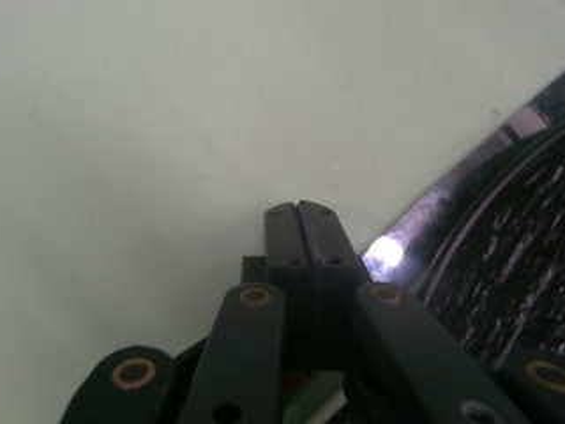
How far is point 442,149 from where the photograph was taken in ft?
0.38

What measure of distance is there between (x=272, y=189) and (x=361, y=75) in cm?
4.4

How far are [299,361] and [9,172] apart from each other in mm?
108

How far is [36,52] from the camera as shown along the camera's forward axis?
0.400 feet

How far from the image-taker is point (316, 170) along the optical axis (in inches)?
4.55

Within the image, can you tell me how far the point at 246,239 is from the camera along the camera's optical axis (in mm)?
114

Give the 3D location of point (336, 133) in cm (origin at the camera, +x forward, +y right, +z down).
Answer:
(11.6, 1.6, -2.4)

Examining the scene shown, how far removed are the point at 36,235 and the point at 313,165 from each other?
89mm

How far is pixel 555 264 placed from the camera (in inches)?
3.77

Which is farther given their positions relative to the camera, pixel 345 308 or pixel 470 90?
pixel 470 90

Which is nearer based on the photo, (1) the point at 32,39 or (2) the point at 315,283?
(2) the point at 315,283

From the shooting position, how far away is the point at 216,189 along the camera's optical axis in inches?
4.56

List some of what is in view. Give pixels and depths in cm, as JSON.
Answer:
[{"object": "knife blade", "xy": [486, 151], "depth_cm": 11.4}, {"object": "tray", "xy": [64, 133], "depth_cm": 11.9}]

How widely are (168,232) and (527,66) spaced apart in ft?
0.38

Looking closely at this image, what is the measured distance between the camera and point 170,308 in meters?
0.11

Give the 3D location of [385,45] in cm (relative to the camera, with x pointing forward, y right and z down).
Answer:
(11.9, 3.1, -5.1)

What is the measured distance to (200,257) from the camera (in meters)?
0.11
